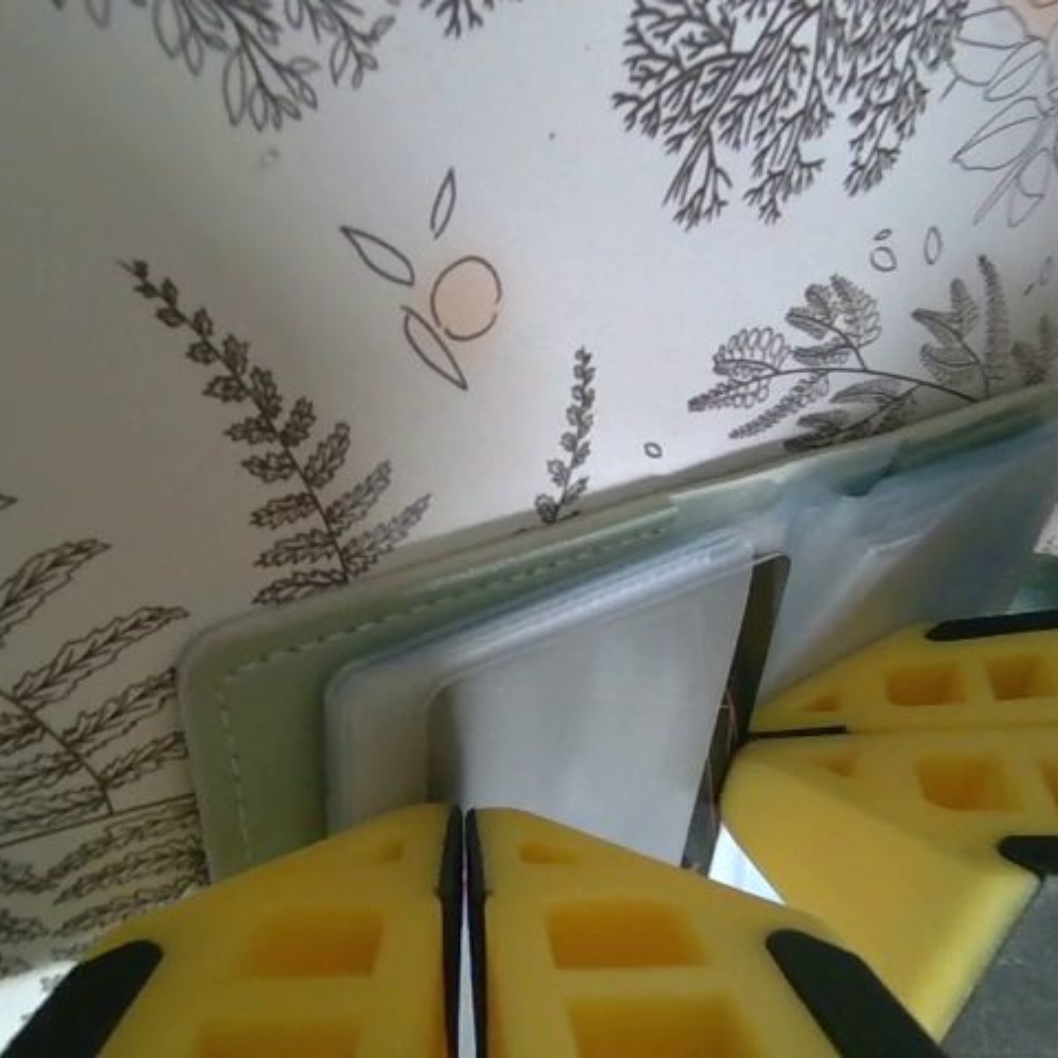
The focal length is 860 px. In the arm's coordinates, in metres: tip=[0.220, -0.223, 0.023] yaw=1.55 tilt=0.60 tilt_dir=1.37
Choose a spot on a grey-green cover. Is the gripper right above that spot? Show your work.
Grey-green cover: at (254, 684)
Spot straight below the gripper: (437, 811)
Error right in the picture ≈ -0.017 m
Error up in the picture ≈ 0.026 m
Picture right, in the arm's axes = (cos(yaw), sin(yaw)) = (cos(1.55), sin(1.55)) = (0.021, 1.000)
Picture up, in the arm's axes = (-sin(yaw), cos(yaw)) = (-1.000, 0.021)
Move = error right · picture right + error up · picture up = -0.017 · (0.021, 1.000) + 0.026 · (-1.000, 0.021) = (-0.026, -0.016) m
Goal = tip + move = (0.220, -0.223) + (-0.026, -0.016) = (0.194, -0.239) m
Length of the move = √((-0.026)² + (-0.016)²) = 0.031 m
Lined up (within 0.02 m)? 0.031 ≥ 0.02, so no
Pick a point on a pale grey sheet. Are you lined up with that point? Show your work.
Pale grey sheet: at (585, 684)
Spot straight below the gripper: (437, 811)
Error right in the picture ≈ 0.021 m
Error up in the picture ≈ 0.009 m
Picture right, in the arm's axes = (cos(yaw), sin(yaw)) = (cos(1.55), sin(1.55)) = (0.021, 1.000)
Picture up, in the arm's axes = (-sin(yaw), cos(yaw)) = (-1.000, 0.021)
Move = error right · picture right + error up · picture up = 0.021 · (0.021, 1.000) + 0.009 · (-1.000, 0.021) = (-0.009, 0.021) m
Goal = tip + move = (0.220, -0.223) + (-0.009, 0.021) = (0.211, -0.202) m
Length of the move = √((-0.009)² + 0.021²) = 0.023 m
Lined up (within 0.02 m)? 0.023 ≥ 0.02, so no
